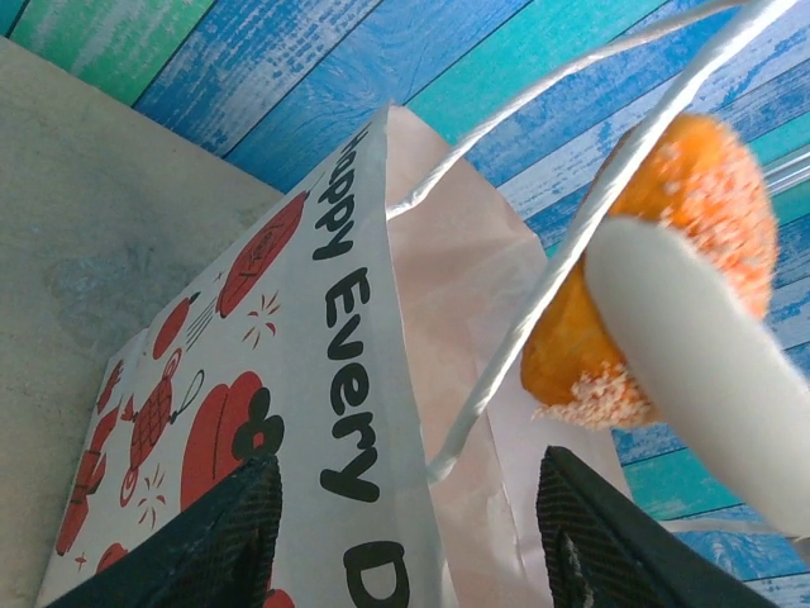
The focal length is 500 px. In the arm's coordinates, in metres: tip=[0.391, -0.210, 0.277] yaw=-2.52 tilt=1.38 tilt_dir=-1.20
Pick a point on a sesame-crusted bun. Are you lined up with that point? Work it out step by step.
Sesame-crusted bun: pixel (699, 184)
Where the gripper would land if it went straight down: (410, 476)
Offset right in the image: about 0.022 m
Offset up in the image: about 0.059 m
Image right, in the arm's axes = (cos(yaw), sin(yaw)) = (cos(-2.52), sin(-2.52)) = (-0.813, -0.582)
Image up, in the arm's axes = (-sin(yaw), cos(yaw)) = (0.582, -0.813)
Move = offset right * image right + offset up * image up = 0.022 * (-0.813, -0.582) + 0.059 * (0.582, -0.813) = (0.016, -0.061) m
Target = tip + move = (0.391, -0.210) + (0.016, -0.061) = (0.407, -0.271) m
Distance to move = sqrt(0.016^2 + (-0.061)^2) = 0.063 m
Lined up (within 0.02 m)? 0.063 >= 0.02, so no
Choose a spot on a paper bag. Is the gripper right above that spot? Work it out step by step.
Paper bag: pixel (276, 355)
Where the gripper would land if it went straight down: (410, 476)
Offset right in the image: about -0.003 m
Offset up in the image: about 0.055 m
Image right, in the arm's axes = (cos(yaw), sin(yaw)) = (cos(-2.52), sin(-2.52)) = (-0.813, -0.582)
Image up, in the arm's axes = (-sin(yaw), cos(yaw)) = (0.582, -0.813)
Move = offset right * image right + offset up * image up = -0.003 * (-0.813, -0.582) + 0.055 * (0.582, -0.813) = (0.034, -0.043) m
Target = tip + move = (0.391, -0.210) + (0.034, -0.043) = (0.425, -0.253) m
Distance to move = sqrt(0.034^2 + (-0.043)^2) = 0.055 m
Lined up (within 0.02 m)? 0.055 >= 0.02, so no
